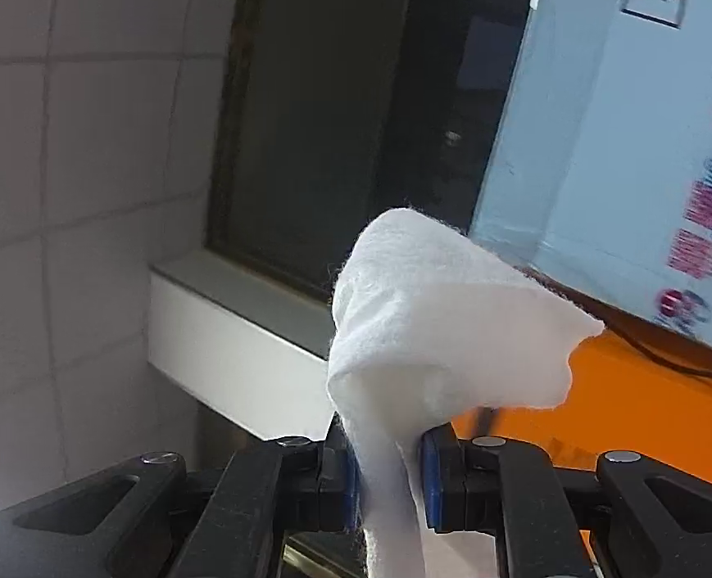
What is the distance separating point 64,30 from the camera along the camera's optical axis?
175.3 cm

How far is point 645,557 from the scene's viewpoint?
0.064 m

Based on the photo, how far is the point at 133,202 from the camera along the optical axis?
237.4cm

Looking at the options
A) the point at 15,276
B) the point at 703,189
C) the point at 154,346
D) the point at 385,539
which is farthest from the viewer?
the point at 154,346

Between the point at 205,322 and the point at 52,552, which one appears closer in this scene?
the point at 52,552

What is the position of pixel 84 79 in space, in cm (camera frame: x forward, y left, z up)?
(191.5, 96.0, 72.8)

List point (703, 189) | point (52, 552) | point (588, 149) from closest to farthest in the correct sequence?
point (52, 552)
point (703, 189)
point (588, 149)

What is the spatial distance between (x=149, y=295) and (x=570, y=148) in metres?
2.527

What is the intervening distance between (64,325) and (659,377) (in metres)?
2.346

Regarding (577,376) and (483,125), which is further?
(483,125)

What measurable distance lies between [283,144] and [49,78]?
3.786ft

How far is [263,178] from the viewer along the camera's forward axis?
2779 millimetres

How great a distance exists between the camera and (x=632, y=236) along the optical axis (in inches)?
13.63

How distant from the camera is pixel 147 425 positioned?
2934 mm

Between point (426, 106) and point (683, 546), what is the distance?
8.370 feet

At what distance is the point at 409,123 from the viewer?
8.237 ft

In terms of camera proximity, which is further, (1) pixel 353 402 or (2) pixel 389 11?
(2) pixel 389 11

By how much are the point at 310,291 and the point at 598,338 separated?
235.6 centimetres

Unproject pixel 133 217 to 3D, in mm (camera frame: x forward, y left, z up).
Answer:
(2403, 921, 290)

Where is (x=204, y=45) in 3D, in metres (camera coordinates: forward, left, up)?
(2.352, 0.638, 1.006)

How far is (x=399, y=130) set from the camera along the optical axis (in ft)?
8.308

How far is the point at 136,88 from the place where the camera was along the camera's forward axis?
7.031 feet

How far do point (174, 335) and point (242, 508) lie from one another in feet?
8.823
